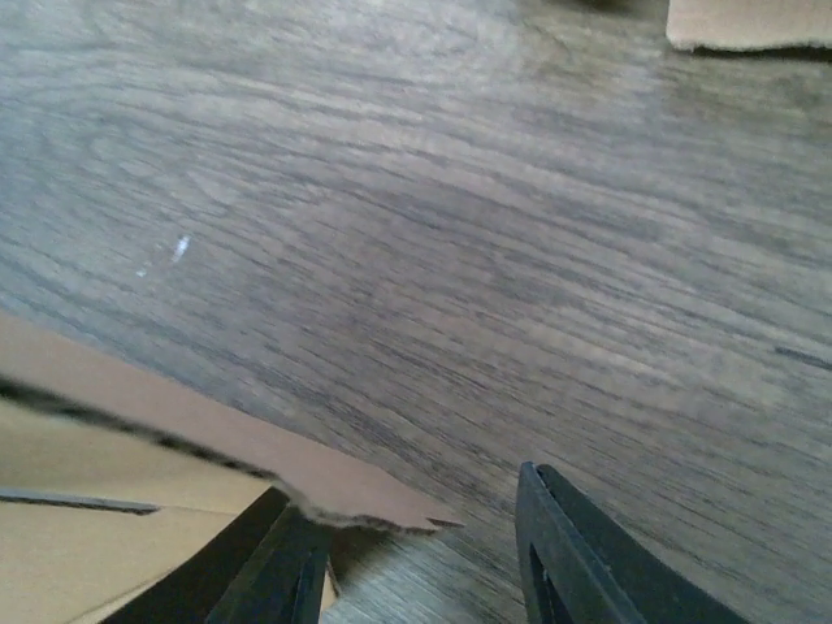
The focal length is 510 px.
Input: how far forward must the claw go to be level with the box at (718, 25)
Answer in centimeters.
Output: approximately 9.6 cm
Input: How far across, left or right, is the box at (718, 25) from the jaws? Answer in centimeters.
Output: right: 8.5 cm
